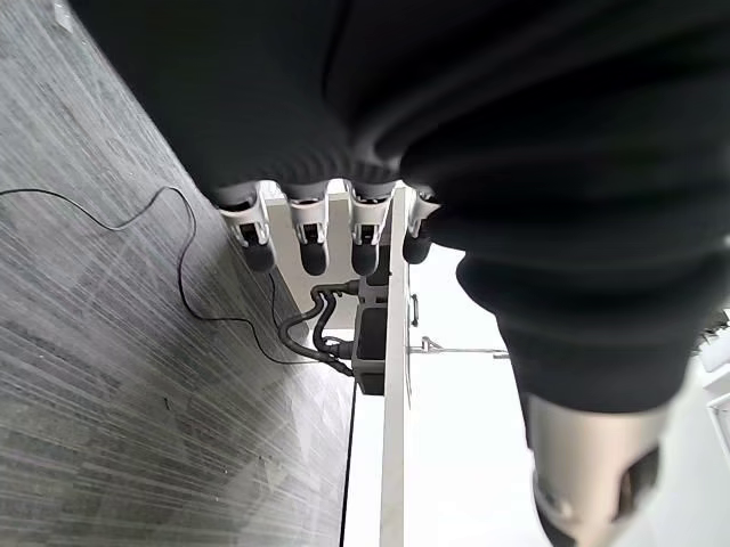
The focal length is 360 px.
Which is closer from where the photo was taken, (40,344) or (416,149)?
(416,149)

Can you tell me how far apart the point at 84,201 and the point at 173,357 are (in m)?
0.342

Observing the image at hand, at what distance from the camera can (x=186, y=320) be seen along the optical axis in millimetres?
794

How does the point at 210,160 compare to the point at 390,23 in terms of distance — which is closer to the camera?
the point at 390,23

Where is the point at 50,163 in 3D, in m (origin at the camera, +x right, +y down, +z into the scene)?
(-0.494, -0.201, 0.546)

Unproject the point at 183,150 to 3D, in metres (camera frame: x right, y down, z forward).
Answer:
(-0.046, -0.035, 0.087)

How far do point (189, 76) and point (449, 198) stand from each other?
0.054 metres

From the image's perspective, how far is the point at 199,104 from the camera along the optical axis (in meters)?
0.073

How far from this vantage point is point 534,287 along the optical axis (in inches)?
2.59

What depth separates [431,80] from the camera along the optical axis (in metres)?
0.054

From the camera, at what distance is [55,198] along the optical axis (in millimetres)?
557

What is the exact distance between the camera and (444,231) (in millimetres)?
76

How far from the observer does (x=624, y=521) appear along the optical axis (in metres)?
0.097

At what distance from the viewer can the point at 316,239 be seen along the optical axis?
178mm

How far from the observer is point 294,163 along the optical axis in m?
0.089

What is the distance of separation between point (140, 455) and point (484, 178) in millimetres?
862

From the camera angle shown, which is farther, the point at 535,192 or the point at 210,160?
the point at 210,160

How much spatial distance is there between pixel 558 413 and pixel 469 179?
2.15 inches

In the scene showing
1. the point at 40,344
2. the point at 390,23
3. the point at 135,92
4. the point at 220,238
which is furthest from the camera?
the point at 220,238

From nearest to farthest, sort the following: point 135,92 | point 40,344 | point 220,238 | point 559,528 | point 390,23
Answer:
1. point 390,23
2. point 135,92
3. point 559,528
4. point 40,344
5. point 220,238

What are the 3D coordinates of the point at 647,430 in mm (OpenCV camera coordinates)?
(56, 28, 73)

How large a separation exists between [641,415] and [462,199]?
0.056 metres
